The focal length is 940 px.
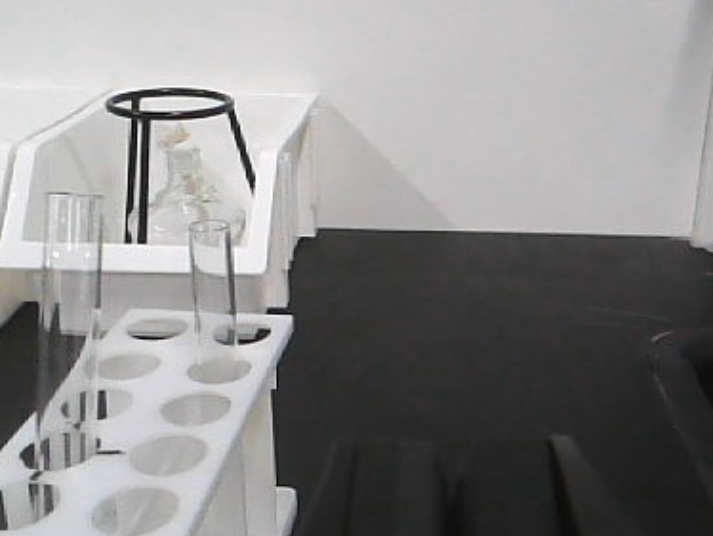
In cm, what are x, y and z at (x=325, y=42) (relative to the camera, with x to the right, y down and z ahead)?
(-2.4, -17.5, 74.1)

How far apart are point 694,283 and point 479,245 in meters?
0.17

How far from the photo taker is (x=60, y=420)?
30.0cm

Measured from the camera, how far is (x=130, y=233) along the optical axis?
705mm

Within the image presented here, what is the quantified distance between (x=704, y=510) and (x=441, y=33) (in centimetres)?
43.3

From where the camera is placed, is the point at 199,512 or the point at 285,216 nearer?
the point at 199,512

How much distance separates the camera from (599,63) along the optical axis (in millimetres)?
727

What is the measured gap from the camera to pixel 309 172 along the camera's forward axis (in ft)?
2.48

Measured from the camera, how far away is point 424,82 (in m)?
0.74

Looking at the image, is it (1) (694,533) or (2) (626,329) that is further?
(2) (626,329)

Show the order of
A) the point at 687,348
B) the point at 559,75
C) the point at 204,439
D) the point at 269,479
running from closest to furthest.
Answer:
the point at 204,439 → the point at 269,479 → the point at 687,348 → the point at 559,75

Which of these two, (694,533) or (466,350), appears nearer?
(694,533)

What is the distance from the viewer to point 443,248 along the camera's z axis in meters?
0.74

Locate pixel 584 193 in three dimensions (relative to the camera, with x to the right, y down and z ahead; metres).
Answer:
(0.188, -0.061, 0.766)

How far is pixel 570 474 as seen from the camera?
0.338ft

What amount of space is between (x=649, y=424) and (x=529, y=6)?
361 mm

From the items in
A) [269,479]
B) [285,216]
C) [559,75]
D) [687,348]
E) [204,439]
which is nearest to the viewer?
[204,439]

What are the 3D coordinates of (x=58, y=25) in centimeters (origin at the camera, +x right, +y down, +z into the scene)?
(-22.7, -18.6, 75.5)

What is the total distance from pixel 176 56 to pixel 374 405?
367 millimetres

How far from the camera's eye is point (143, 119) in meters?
0.61

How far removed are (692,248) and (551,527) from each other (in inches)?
27.23

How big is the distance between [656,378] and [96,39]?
19.50 inches

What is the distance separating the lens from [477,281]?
683mm
